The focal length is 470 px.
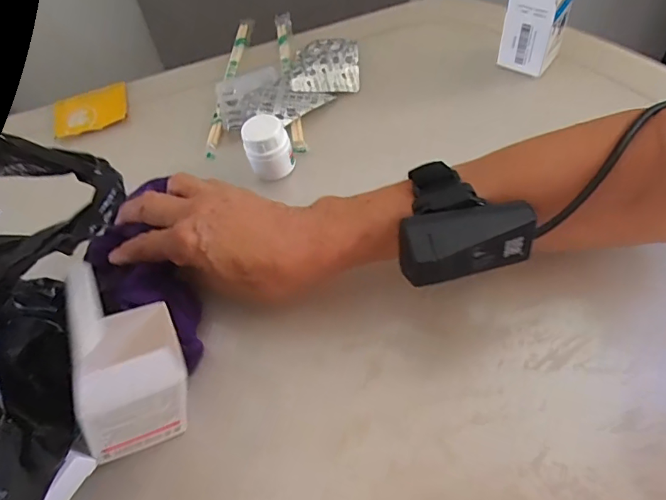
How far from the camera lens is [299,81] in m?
0.438

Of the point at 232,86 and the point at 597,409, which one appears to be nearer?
the point at 597,409

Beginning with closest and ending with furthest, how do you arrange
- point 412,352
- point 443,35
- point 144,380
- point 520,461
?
point 144,380
point 520,461
point 412,352
point 443,35

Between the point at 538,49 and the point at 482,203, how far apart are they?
0.230 meters

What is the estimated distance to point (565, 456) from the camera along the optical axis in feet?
0.830

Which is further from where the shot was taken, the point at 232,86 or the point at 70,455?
the point at 232,86

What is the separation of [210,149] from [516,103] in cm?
28.4

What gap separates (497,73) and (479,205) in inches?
9.84

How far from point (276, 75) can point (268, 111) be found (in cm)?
5.2

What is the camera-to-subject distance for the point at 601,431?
0.258 meters

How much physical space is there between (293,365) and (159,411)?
0.265 ft

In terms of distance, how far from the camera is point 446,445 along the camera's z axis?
0.260 meters

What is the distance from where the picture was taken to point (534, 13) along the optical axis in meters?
0.381

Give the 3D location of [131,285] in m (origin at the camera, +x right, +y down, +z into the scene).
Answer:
(-0.131, 0.023, 0.307)

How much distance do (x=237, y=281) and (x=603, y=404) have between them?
0.731ft

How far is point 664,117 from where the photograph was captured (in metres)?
0.254

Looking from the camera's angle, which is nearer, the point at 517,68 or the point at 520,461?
the point at 520,461

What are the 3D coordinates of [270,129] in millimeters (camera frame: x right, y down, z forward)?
(-49, -94, 367)

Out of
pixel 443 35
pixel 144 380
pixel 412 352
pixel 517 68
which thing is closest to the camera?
pixel 144 380

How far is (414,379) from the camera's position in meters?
0.282

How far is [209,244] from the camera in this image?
0.937 ft

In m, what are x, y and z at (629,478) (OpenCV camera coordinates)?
(0.153, 0.118, 0.244)

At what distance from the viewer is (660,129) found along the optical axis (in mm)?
251
